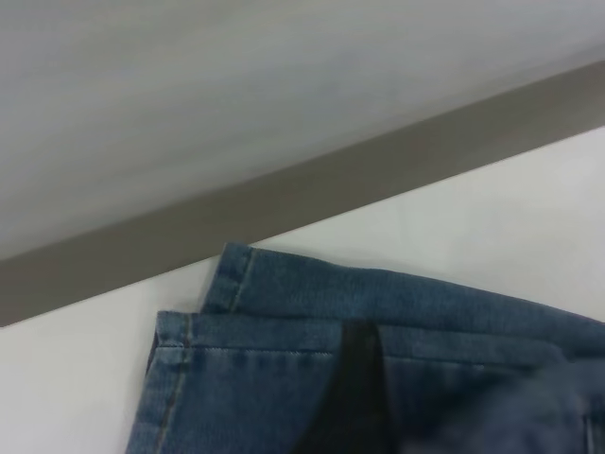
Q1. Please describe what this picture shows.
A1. The picture shows a dark blue denim item with stitched edges lying on a white surface beside a grey-brown strip, with blurred dark and pale shapes in the foreground.

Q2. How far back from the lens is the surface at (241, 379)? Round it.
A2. Approximately 31cm

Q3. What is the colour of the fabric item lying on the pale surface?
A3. The fabric item is dark blue.

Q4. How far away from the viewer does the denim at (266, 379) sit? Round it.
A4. Approximately 31cm

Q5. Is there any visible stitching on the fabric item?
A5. Yes, there are visible lines of stitching on the fabric.

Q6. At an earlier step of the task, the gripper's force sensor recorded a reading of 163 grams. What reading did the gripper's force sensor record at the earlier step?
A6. 163 grams

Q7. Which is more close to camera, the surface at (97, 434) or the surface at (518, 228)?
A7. The surface at (97, 434)

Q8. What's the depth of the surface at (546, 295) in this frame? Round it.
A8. Approximately 35cm

